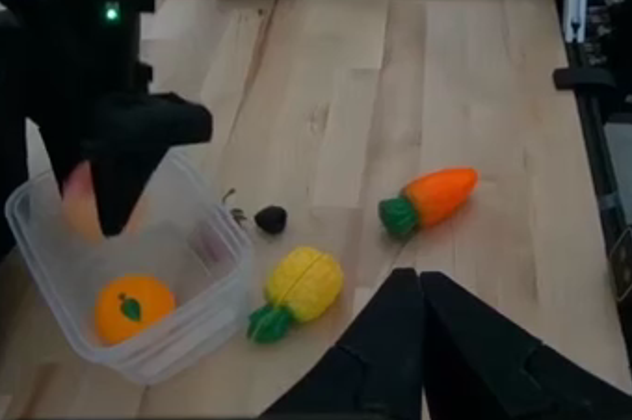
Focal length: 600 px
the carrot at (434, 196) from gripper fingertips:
37.6 cm.
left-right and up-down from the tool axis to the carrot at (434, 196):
Right by 4.2 cm and down by 10.6 cm.
